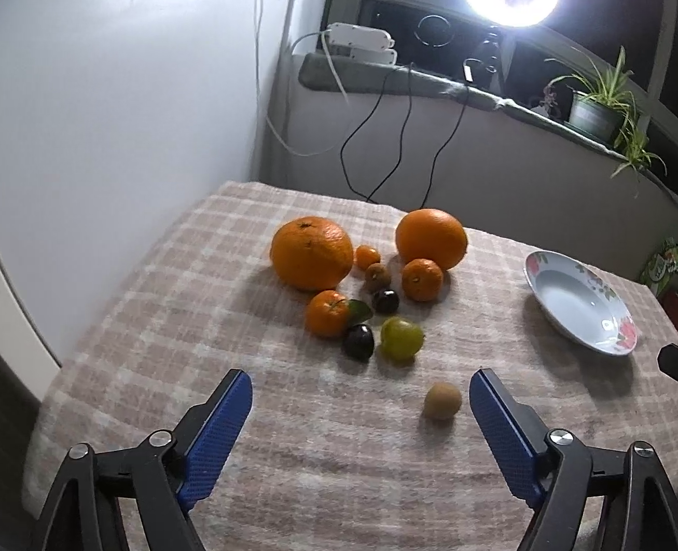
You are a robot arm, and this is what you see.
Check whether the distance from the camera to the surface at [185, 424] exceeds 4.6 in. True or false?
false
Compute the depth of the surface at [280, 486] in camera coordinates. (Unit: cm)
15.3 cm
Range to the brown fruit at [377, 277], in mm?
294 mm
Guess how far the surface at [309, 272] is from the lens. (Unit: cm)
26.6 cm
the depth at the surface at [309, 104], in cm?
61.0 cm
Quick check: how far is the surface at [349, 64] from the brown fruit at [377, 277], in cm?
50.7 cm
